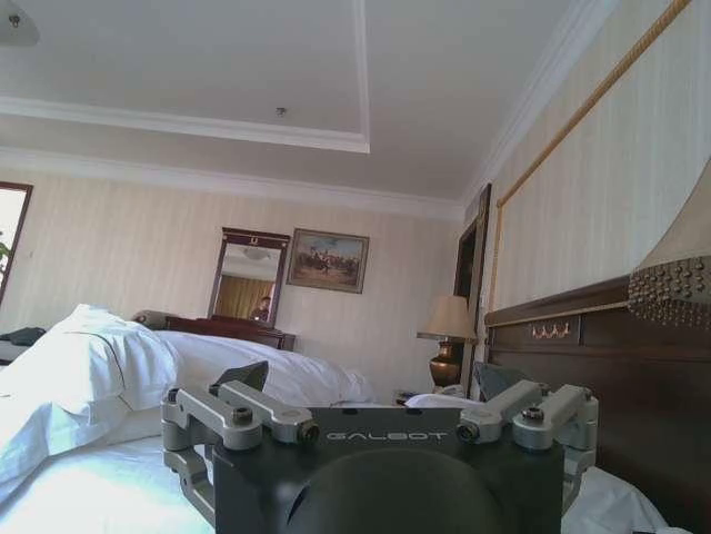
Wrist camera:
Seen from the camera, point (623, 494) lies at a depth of 36 in.
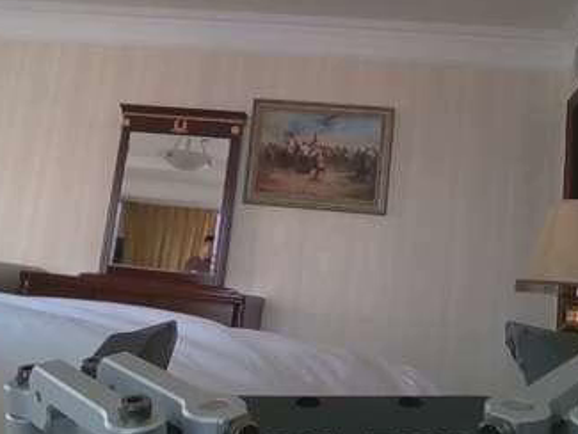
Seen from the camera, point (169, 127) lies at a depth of 155 in.
